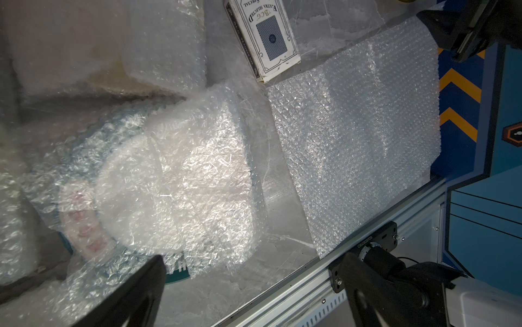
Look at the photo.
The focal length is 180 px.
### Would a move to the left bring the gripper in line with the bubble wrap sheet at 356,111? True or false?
False.

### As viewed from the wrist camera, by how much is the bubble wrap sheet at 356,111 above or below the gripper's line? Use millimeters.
17 mm up.

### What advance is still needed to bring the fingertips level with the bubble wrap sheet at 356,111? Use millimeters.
Approx. 252 mm.

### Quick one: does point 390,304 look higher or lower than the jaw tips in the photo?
Lower.

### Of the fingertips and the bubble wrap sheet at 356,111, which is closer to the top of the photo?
The bubble wrap sheet at 356,111.

